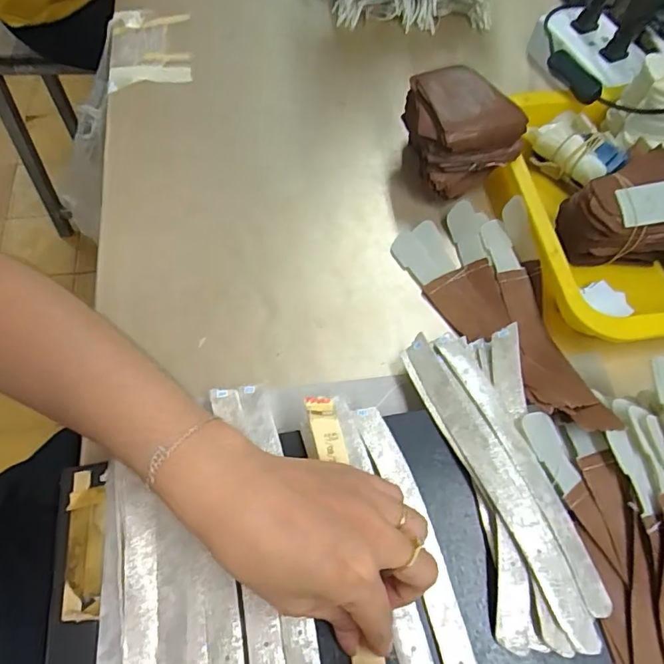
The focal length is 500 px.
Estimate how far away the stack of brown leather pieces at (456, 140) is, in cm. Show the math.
Edges: (411, 77), (481, 179)
Real span ≈ 10.9 cm
Span in pixels = √((481 − 411)² + (179 − 77)²) = 124 px
Depth = focal length × real span ÷ span in pixels = 500 × 10.9 ÷ 124 = 44.0 cm
